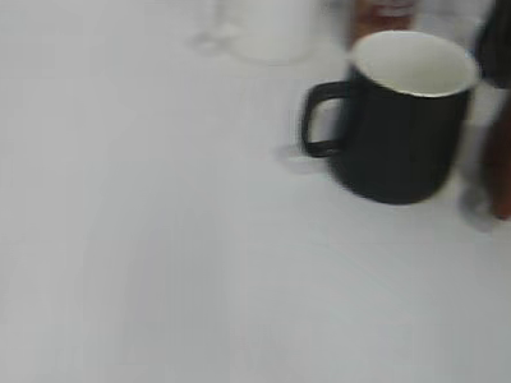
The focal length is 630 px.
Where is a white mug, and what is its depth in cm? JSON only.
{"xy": [271, 30], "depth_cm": 53.9}
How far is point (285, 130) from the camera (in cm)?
49.6
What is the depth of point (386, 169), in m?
0.421
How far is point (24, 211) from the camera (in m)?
0.420
